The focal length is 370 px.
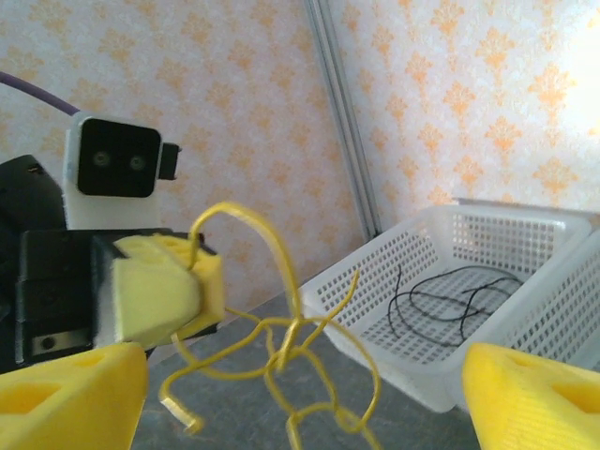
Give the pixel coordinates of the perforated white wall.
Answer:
(375, 254)

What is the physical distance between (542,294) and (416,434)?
0.666 ft

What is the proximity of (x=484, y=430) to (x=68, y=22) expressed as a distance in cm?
74.0

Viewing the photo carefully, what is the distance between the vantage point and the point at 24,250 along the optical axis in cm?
17.2

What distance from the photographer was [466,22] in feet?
1.734

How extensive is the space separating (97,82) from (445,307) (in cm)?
67.1

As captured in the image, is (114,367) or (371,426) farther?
(371,426)

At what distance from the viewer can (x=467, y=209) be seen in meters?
0.624

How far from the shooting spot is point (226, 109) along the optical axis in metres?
0.718

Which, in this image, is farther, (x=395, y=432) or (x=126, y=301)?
(x=395, y=432)

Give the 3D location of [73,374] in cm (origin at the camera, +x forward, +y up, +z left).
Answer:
(7.3, -3.1, 4.7)

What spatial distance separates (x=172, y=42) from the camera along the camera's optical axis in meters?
0.652

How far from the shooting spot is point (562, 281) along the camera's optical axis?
0.407 m

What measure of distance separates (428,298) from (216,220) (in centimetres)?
42.9

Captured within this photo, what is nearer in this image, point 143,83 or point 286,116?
point 143,83

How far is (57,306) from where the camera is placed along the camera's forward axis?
180 mm

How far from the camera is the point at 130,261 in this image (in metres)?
0.154

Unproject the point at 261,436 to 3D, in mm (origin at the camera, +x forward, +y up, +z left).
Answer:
(451, -266, 53)
